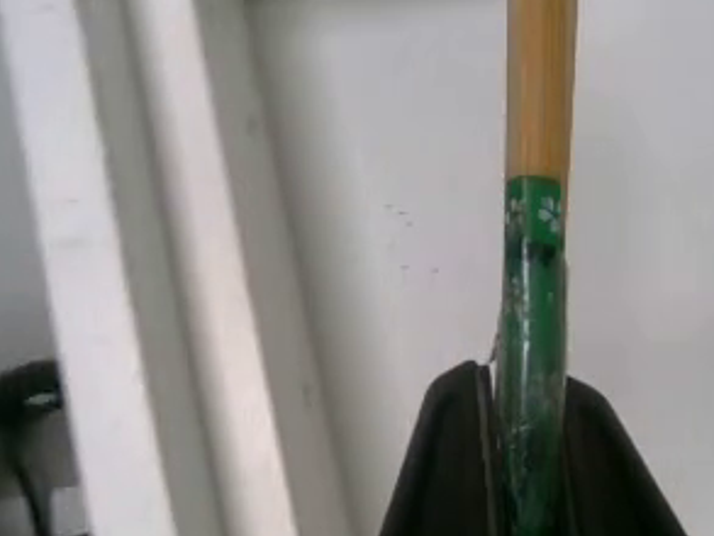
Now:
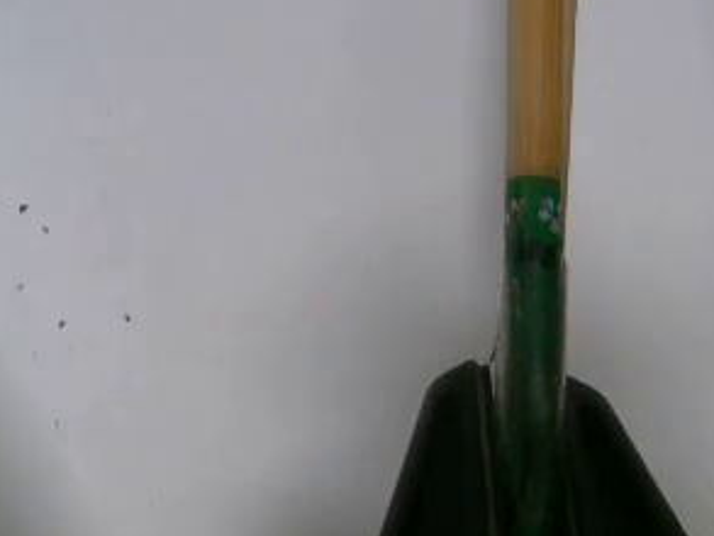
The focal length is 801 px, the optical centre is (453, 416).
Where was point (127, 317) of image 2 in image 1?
[435, 277]
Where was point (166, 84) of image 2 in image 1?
[479, 175]
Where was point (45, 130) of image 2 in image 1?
[419, 185]
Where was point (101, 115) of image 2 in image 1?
[446, 184]
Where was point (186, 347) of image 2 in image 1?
[459, 297]
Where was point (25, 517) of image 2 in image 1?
[363, 360]
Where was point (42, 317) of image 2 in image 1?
[396, 268]
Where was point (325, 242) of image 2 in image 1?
hidden
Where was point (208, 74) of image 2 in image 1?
[500, 174]
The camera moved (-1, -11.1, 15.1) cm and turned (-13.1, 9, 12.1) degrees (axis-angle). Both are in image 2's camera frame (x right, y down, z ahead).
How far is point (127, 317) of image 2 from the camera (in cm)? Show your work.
Match in image 1: (435, 277)
Lens distortion: small
Corrected for the turn = (435, 277) rotated by (13.1, -9, -12.1) degrees = (250, 95)
Disparity in y = 95 - 317 = -222 px
Pixels from centre = 95 - 416 = -321 px
Depth = (focal length × move down - pixels from centre × move ahead) / disparity = (801 × (-11.1) - (-321) × 15.1) / (-222) = (-8891.1 - (-4847.1)) / (-222) = -4044 / (-222) = 18.2 cm
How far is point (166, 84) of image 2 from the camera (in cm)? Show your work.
Match in image 1: (479, 175)
Lens distortion: small
Corrected for the turn = (479, 175) rotated by (13.1, -9, -12.1) degrees = (271, -33)
Disparity in y = -33 - 84 = -117 px
Pixels from centre = -33 - 416 = -449 px
Depth = (focal length × move down - pixels from centre × move ahead) / disparity = (801 × (-11.1) - (-449) × 15.1) / (-117) = (-8891.1 - (-6779.9)) / (-117) = -2111.2 / (-117) = 18.0 cm
